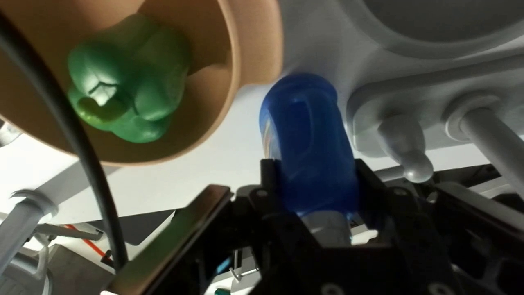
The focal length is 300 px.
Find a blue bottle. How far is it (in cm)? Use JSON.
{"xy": [306, 135], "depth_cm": 15.4}
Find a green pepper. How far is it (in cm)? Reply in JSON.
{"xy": [131, 77], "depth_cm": 11.9}
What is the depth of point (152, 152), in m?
0.158
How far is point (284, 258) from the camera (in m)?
0.082
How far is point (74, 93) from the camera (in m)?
0.127
